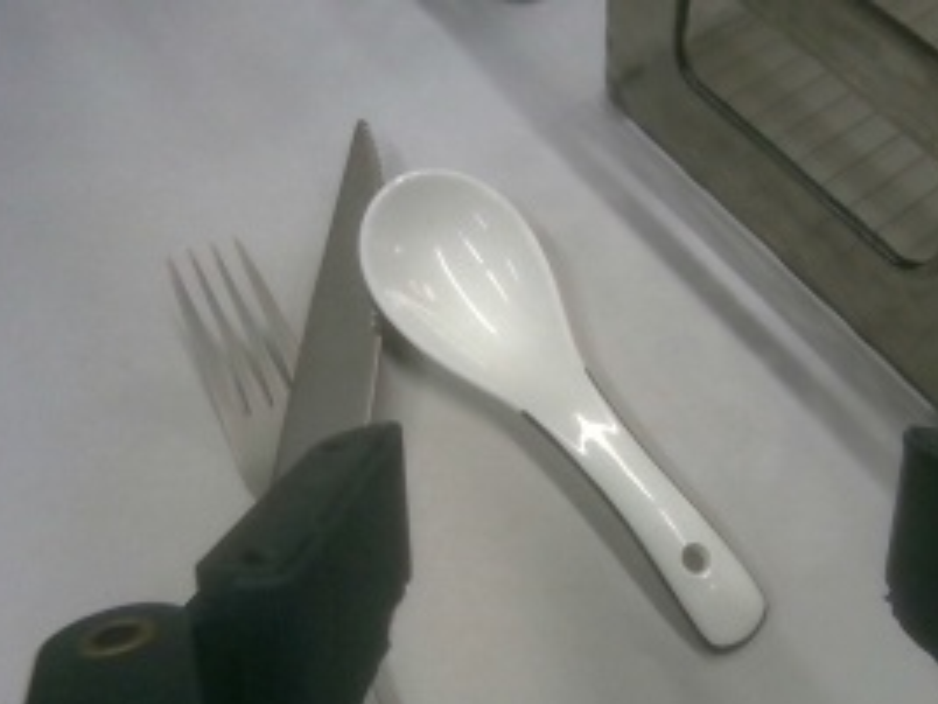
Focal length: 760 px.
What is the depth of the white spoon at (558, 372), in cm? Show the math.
True size: about 11.9 cm
Opposite edges: (380, 193), (730, 546)
Size in pixels = sqrt((730 - 380)^2 + (546 - 193)^2) = 497 px
Depth = focal length * true size / size in pixels = 760 * 11.9 / 497 = 18.2 cm
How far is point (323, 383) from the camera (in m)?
0.178
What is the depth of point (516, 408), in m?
0.177
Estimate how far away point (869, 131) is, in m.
0.222
